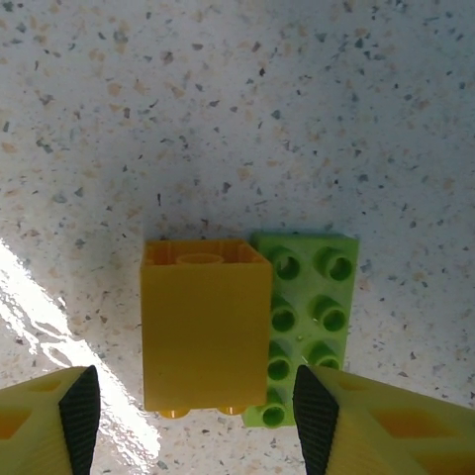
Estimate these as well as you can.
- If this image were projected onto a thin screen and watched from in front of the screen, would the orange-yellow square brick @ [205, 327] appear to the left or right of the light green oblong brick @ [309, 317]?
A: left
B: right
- A
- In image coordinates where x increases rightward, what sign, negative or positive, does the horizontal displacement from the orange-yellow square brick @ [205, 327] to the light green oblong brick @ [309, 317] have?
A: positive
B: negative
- A
